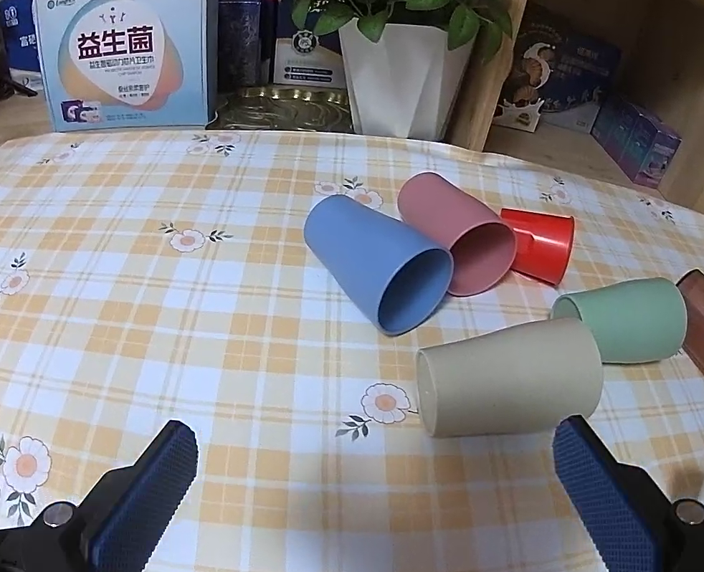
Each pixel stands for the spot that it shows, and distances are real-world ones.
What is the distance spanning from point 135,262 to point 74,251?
70mm

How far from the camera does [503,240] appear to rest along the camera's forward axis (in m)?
0.35

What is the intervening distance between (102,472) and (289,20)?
27.54 inches

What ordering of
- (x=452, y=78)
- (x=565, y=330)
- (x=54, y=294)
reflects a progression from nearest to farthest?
(x=565, y=330)
(x=54, y=294)
(x=452, y=78)

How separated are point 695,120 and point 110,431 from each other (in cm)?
88.4

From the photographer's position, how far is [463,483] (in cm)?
24.3

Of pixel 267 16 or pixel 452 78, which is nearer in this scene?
pixel 452 78

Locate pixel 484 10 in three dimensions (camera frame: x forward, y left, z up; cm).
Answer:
(36.7, -12.9, 27.8)

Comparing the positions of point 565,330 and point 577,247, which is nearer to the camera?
point 565,330

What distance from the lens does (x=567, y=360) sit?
0.23 metres

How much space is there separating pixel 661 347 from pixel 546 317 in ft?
0.35

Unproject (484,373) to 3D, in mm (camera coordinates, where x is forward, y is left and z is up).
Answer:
(235, -74, -48)

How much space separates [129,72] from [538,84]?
64.7 cm

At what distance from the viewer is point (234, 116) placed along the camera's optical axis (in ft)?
2.01

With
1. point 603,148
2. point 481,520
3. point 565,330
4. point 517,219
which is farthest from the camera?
point 603,148

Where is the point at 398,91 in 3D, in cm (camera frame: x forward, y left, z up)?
(48.6, -5.3, 23.0)

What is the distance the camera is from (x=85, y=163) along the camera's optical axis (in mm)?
447

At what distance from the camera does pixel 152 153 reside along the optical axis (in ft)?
1.54

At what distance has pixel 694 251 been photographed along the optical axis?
490mm

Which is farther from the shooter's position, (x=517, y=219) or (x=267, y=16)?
(x=267, y=16)

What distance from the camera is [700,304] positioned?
0.32 meters

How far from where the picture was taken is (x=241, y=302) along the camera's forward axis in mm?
326

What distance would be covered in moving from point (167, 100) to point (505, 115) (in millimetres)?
550
